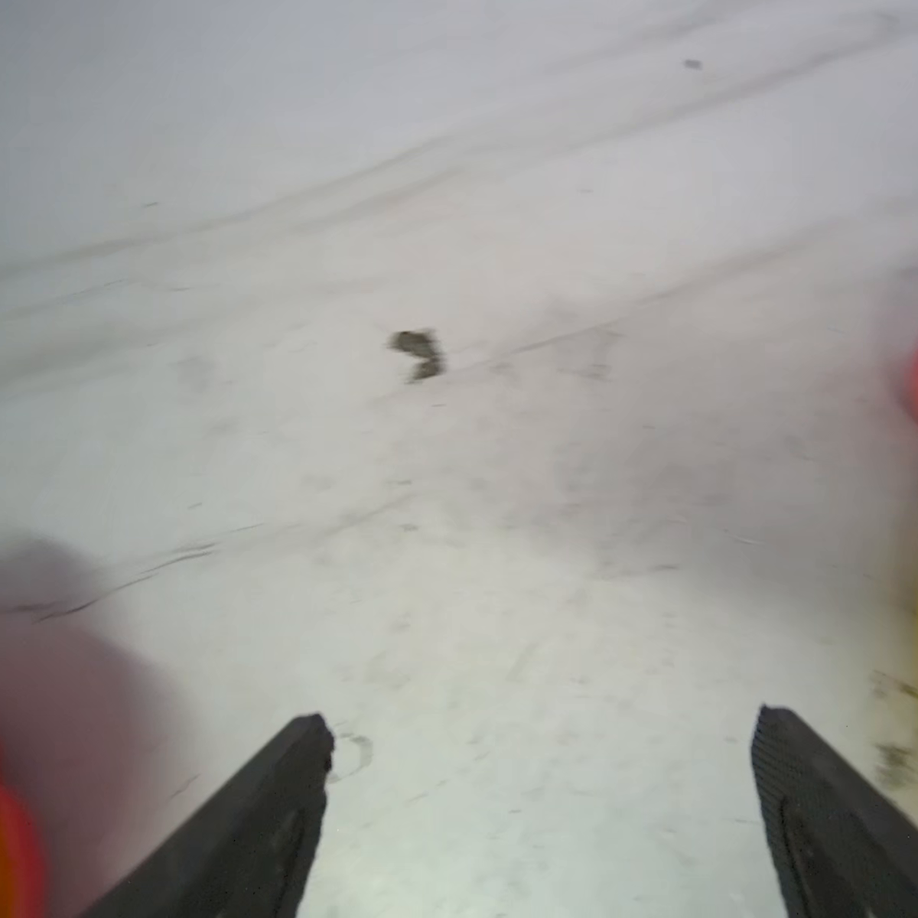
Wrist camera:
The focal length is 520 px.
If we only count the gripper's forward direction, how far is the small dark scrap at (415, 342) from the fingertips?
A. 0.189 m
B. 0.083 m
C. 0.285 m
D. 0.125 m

A

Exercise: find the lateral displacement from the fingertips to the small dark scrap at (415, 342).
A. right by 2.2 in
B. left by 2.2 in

B

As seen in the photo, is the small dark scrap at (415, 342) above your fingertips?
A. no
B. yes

B

